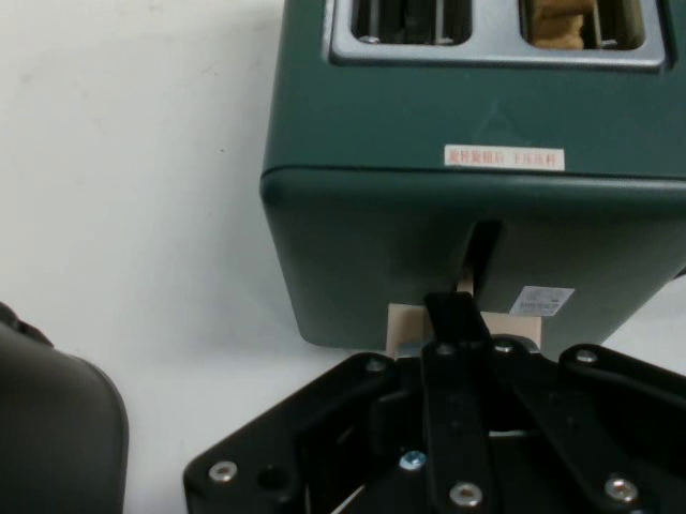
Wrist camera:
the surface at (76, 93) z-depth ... 38.9 centimetres
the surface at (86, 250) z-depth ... 35.0 centimetres
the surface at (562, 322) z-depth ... 24.7 centimetres
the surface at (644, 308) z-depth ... 33.2 centimetres
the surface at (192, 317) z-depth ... 33.3 centimetres
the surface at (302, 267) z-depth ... 22.2 centimetres
